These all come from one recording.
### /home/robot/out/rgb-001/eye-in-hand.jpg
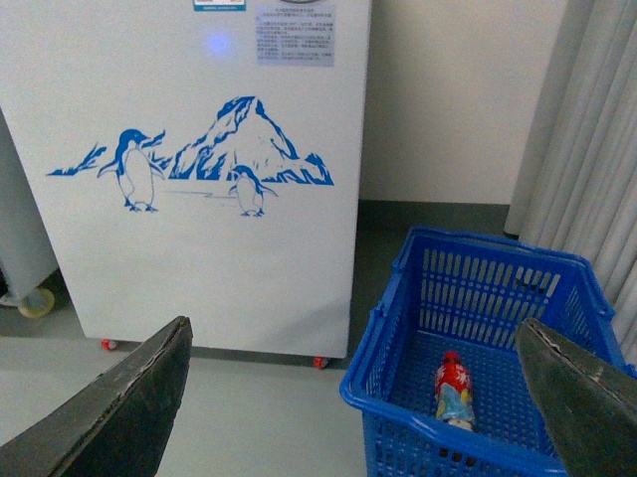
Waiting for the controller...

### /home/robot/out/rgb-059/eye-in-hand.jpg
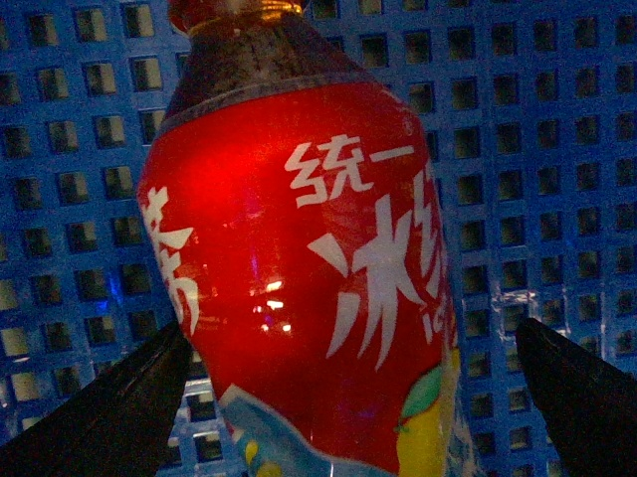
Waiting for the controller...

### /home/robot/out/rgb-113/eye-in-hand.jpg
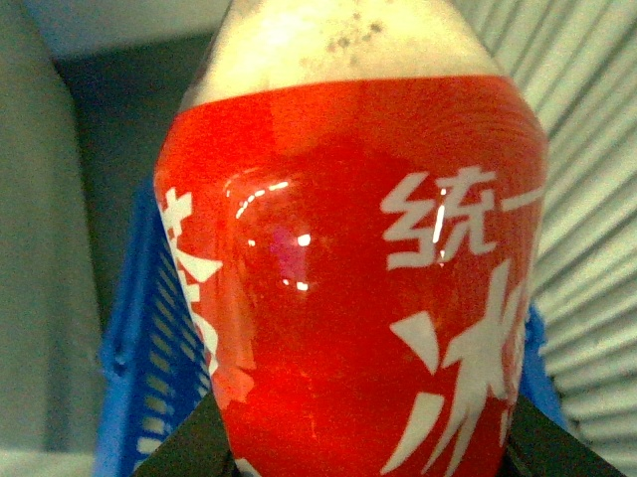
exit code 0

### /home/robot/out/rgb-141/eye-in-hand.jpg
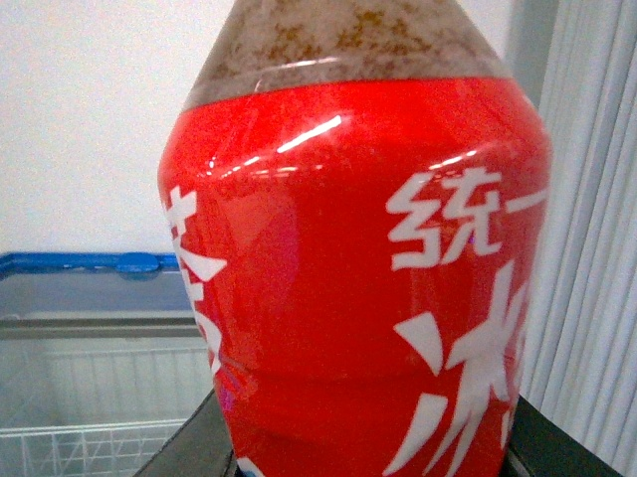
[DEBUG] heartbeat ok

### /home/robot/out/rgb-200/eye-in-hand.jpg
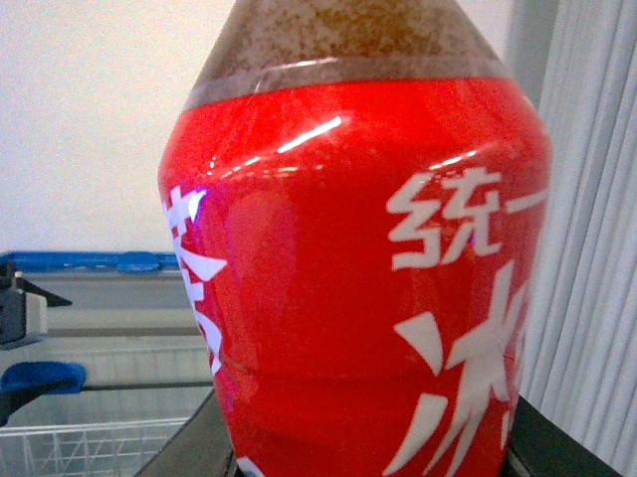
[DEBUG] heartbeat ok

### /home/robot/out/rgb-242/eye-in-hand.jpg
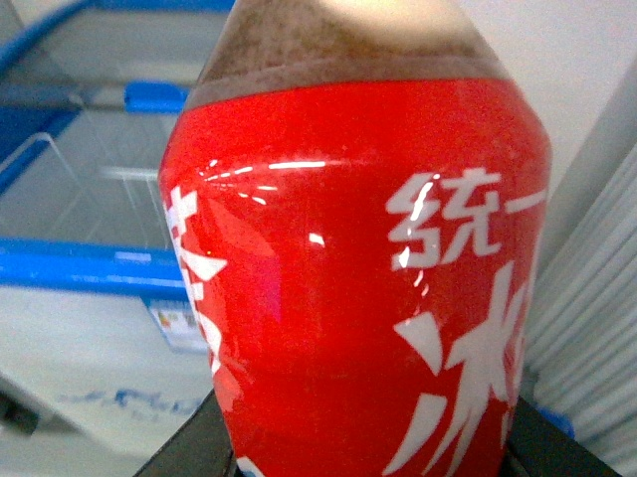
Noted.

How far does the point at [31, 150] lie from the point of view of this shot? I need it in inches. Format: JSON {"answer_in": 22.4}
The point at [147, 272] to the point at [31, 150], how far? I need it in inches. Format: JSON {"answer_in": 14.4}
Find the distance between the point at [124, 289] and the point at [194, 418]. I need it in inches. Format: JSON {"answer_in": 13.2}
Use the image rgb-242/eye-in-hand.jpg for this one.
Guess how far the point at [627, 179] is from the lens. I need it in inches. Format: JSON {"answer_in": 28.5}
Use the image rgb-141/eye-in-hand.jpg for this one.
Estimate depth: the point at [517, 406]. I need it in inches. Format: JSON {"answer_in": 2.9}
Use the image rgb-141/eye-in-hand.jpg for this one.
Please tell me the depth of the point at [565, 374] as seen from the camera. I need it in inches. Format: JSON {"answer_in": 23.6}
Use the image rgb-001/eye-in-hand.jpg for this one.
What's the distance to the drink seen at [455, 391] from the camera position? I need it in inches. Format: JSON {"answer_in": 25.8}
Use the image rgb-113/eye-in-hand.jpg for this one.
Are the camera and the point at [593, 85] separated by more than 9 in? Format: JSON {"answer": true}
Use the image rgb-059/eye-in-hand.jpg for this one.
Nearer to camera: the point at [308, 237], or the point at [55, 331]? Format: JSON {"answer": "point at [308, 237]"}
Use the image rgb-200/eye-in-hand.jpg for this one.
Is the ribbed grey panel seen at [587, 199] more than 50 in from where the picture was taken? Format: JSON {"answer": false}
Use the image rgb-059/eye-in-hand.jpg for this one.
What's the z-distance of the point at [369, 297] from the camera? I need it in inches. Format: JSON {"answer_in": 2.6}
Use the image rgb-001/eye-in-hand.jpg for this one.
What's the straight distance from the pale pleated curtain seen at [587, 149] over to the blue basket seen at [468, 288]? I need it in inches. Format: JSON {"answer_in": 14.7}
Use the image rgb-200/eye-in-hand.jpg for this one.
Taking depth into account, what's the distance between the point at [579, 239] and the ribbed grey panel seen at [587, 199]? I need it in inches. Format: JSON {"answer_in": 2.3}
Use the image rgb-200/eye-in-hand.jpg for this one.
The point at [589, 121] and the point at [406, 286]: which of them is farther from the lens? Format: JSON {"answer": "point at [589, 121]"}
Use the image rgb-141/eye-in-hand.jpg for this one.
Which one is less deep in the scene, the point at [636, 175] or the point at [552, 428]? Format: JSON {"answer": "point at [552, 428]"}
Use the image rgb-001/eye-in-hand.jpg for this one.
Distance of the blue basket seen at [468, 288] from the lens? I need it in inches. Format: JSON {"answer_in": 30.4}
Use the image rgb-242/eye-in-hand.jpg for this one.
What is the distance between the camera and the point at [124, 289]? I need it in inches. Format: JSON {"answer_in": 14.4}
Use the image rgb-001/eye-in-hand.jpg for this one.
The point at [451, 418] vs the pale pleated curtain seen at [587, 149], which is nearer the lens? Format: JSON {"answer": "point at [451, 418]"}
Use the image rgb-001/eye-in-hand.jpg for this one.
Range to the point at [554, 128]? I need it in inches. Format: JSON {"answer_in": 37.0}
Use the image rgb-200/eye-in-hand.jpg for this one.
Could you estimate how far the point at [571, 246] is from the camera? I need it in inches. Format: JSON {"answer_in": 22.4}
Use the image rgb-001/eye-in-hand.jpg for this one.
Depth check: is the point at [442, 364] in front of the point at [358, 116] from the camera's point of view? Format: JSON {"answer": false}
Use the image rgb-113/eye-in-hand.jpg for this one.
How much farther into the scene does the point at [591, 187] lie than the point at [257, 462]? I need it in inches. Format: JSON {"answer_in": 11.5}
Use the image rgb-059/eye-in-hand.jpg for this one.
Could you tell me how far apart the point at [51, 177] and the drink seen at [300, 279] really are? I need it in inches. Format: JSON {"answer_in": 3.8}
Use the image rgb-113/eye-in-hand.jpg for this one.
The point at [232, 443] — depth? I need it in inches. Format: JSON {"answer_in": 2.6}
